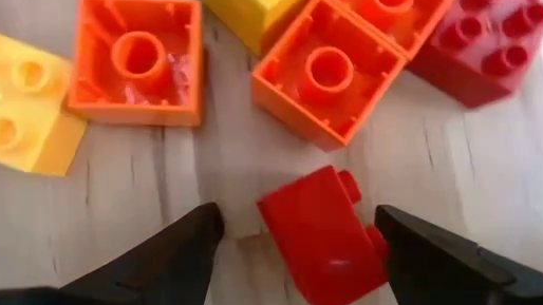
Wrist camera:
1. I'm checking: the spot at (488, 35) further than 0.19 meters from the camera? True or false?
false
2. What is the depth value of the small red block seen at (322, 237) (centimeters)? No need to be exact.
8 centimeters
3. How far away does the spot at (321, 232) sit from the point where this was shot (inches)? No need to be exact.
3 inches
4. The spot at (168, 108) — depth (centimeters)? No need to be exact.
9 centimeters
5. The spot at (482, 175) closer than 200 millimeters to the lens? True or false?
true
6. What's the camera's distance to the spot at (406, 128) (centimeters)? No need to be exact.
12 centimeters
